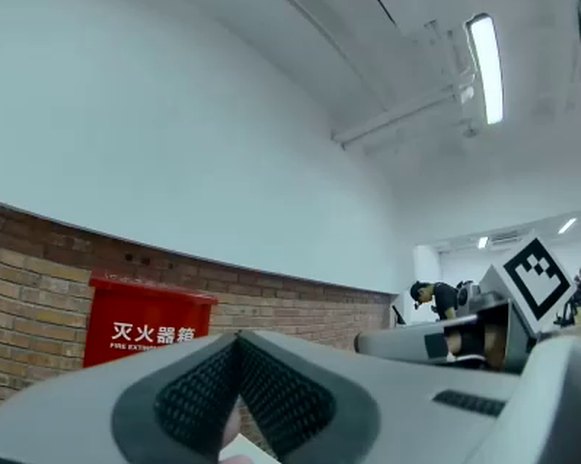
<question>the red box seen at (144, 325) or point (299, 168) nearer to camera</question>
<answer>the red box seen at (144, 325)</answer>
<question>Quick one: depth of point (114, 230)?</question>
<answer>approx. 0.62m</answer>
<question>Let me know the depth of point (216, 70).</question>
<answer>approx. 1.10m</answer>
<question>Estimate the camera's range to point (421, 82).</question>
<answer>approx. 1.97m</answer>
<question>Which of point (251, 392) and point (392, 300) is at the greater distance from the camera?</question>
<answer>point (392, 300)</answer>
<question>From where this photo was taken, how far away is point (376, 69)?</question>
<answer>approx. 1.84m</answer>
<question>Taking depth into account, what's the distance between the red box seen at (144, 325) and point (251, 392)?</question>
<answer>approx. 0.52m</answer>
